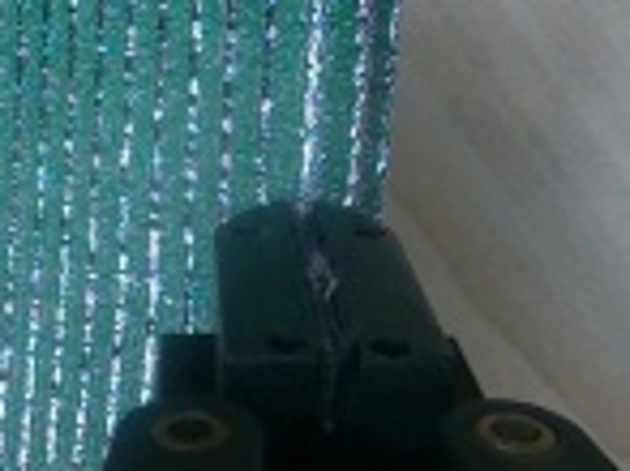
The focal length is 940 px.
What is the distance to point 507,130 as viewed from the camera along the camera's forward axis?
0.20m

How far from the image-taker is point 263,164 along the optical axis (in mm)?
117

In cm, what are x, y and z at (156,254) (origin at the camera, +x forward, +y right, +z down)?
(12.7, -2.2, 0.3)

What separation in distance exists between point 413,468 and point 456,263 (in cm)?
12.4

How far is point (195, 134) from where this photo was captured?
122 mm

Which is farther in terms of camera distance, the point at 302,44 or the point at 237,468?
the point at 302,44

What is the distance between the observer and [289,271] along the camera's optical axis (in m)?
0.09

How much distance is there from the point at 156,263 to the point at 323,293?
0.137 ft

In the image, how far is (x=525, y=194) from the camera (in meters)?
0.20

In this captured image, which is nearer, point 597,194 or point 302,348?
point 302,348

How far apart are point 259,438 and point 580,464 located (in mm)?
24

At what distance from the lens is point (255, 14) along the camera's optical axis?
0.12 m

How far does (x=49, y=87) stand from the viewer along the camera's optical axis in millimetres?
139

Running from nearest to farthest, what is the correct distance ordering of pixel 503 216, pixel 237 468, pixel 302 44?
pixel 237 468, pixel 302 44, pixel 503 216

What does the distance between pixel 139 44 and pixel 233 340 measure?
0.06m

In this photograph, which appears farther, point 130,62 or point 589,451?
point 130,62

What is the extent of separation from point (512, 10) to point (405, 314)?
0.13m

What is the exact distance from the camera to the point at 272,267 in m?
0.10

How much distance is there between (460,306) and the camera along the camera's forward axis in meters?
0.20

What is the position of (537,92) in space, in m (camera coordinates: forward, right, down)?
(0.199, 0.045, -0.030)

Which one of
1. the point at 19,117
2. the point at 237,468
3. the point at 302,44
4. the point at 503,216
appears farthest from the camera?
the point at 503,216

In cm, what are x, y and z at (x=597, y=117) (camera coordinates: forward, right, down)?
(20.0, 5.7, -2.4)
